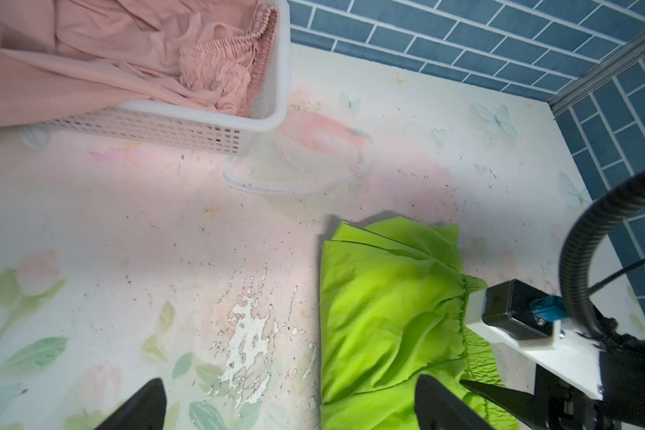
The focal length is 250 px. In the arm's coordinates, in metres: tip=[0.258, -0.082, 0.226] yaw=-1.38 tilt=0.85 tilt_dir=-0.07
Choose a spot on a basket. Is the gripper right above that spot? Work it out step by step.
Basket: at (149, 121)
Going straight down, the gripper lands at: (232, 356)
Error right in the image ≈ -0.114 m
Error up in the image ≈ 0.230 m
Image right, in the arm's axes = (cos(yaw), sin(yaw)) = (cos(-1.38), sin(-1.38)) = (0.190, -0.982)
Image up, in the arm's axes = (-sin(yaw), cos(yaw)) = (0.982, 0.190)
Move = error right × image right + error up × image up = -0.114 × (0.190, -0.982) + 0.230 × (0.982, 0.190) = (0.204, 0.156) m
Target = tip + move = (0.258, -0.082) + (0.204, 0.156) = (0.462, 0.074) m
Length of the move = √(0.204² + 0.156²) = 0.257 m
Lined up (within 0.02 m)? 0.257 ≥ 0.02, so no
